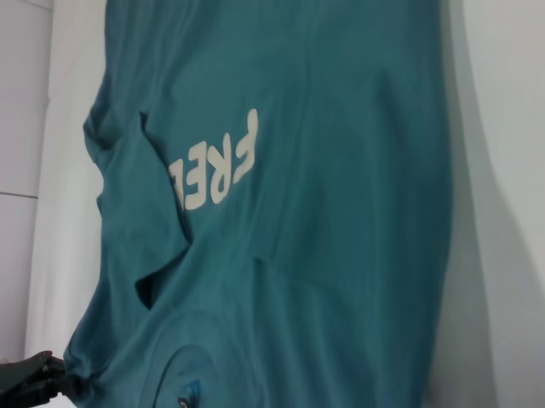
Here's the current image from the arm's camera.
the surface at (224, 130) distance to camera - 38 cm
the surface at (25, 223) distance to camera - 93 cm
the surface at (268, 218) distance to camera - 32 cm
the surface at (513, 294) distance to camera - 21 cm
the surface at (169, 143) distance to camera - 46 cm
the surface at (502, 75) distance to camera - 22 cm
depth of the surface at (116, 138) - 57 cm
